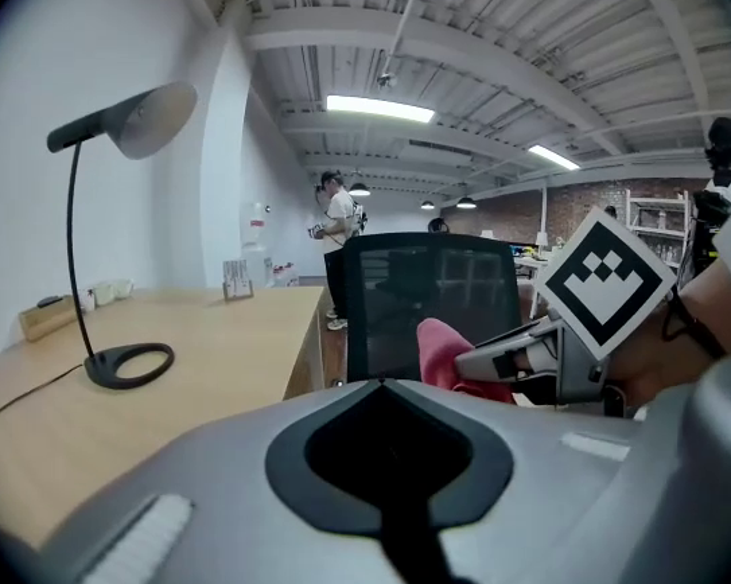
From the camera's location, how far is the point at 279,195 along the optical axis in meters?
2.934

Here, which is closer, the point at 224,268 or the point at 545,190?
the point at 224,268

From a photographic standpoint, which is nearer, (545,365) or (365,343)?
(545,365)

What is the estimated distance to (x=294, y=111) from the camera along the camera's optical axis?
7.902ft

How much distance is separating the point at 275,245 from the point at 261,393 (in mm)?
3022

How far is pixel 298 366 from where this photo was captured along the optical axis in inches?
13.65

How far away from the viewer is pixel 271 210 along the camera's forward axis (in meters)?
2.689

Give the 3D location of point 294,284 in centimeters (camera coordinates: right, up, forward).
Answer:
(-118.4, 11.9, 329.5)

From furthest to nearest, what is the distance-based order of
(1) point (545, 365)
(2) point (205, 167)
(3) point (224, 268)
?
(2) point (205, 167) → (3) point (224, 268) → (1) point (545, 365)

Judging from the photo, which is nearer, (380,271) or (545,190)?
(380,271)

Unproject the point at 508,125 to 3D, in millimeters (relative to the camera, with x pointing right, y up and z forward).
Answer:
(2355, 2776, 2331)

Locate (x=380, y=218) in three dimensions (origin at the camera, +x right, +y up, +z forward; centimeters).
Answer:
(35.4, 180.0, 478.6)

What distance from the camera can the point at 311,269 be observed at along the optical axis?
501.4 cm

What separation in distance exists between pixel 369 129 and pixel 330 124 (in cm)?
62.7

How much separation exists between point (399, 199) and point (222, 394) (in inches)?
206.45

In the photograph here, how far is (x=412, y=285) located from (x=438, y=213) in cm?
518.9

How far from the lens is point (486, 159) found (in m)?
3.446

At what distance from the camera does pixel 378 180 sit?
15.251 ft

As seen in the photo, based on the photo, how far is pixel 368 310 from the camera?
0.463 meters

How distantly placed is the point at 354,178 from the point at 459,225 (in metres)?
2.983

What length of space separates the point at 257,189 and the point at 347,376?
2653mm

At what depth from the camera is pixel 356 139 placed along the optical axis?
3379mm

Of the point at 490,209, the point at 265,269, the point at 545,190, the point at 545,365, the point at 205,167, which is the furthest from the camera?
the point at 490,209
